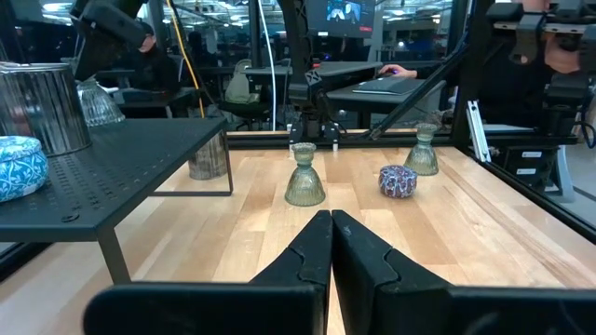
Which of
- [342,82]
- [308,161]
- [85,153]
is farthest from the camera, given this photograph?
[342,82]

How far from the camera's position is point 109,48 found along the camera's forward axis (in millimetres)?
391

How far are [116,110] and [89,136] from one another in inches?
4.85

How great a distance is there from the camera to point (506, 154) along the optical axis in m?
0.707

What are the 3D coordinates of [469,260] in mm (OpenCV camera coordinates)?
(207, 110, 367)

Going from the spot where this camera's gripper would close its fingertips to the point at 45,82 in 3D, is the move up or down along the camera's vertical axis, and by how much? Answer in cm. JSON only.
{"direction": "up", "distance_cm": 11.0}

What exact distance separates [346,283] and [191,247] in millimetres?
366

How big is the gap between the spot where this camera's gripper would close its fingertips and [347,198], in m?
0.413

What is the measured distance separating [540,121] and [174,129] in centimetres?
86.2

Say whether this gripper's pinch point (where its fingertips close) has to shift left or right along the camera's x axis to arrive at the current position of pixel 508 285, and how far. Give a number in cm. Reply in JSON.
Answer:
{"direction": "right", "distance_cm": 21.8}

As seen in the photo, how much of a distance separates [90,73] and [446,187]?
1.943 feet

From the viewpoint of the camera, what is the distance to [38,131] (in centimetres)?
31.4

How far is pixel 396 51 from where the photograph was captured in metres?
2.524

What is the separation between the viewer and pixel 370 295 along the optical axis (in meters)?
0.062

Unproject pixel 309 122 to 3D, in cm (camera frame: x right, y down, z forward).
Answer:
(2.2, -11.7, 73.8)

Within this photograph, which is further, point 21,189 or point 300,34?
point 300,34

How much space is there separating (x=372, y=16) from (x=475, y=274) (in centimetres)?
228.0

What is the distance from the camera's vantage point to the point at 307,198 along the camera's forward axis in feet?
1.635

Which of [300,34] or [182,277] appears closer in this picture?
[182,277]

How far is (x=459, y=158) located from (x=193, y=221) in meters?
0.581

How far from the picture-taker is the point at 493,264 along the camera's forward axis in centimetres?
35.7

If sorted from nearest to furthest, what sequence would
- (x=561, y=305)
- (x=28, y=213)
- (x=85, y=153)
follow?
(x=561, y=305)
(x=28, y=213)
(x=85, y=153)

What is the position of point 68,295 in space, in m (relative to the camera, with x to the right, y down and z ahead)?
(-0.256, 0.138, 0.329)

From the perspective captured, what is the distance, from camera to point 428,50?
2.495 m

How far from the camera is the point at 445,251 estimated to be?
38.2 centimetres

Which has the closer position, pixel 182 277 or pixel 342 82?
pixel 182 277

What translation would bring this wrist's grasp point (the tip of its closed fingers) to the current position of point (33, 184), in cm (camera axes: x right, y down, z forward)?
(-22.3, -0.8, 12.8)
